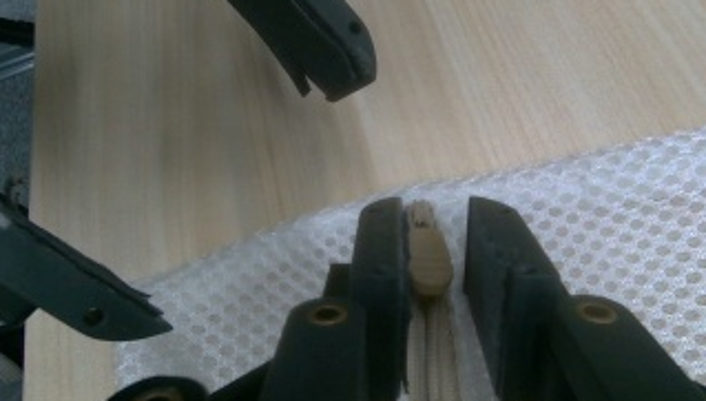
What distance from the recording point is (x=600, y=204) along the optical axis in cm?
11.4

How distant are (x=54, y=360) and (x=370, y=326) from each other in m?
0.110

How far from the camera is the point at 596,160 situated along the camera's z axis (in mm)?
116

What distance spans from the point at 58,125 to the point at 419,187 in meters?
0.124

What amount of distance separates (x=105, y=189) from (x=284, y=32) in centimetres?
8.1

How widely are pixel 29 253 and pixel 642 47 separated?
5.92 inches

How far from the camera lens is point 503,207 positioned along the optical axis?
8.8 centimetres

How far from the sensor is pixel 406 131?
136 mm

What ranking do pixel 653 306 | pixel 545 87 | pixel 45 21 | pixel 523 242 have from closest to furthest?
pixel 523 242 → pixel 653 306 → pixel 545 87 → pixel 45 21

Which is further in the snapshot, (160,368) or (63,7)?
(63,7)

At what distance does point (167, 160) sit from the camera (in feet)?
0.499

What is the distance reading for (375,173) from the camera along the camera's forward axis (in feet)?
0.438

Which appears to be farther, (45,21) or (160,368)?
(45,21)

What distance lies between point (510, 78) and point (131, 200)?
117 mm

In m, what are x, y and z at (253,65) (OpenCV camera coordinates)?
(-0.031, -0.043, 0.157)

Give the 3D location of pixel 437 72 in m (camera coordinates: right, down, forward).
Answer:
(0.025, -0.038, 0.140)

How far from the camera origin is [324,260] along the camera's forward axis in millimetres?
109

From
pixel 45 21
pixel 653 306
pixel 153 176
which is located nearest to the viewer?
pixel 653 306

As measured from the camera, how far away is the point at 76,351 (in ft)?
0.447

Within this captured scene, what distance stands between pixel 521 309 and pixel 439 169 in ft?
0.220

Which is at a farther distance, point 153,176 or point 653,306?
point 153,176

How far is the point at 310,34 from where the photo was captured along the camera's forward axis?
0.108 metres

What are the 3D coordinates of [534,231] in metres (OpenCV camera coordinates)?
(0.045, 0.008, 0.115)
